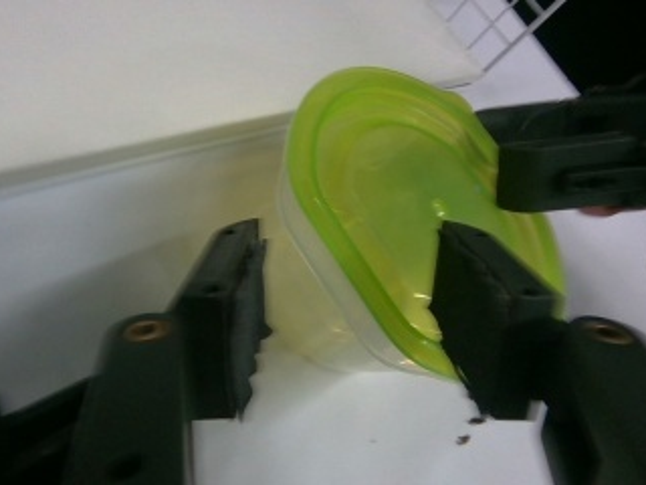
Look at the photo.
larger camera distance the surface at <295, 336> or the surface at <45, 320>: surface at <295, 336>
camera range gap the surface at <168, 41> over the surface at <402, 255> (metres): 0.05
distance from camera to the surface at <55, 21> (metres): 0.15
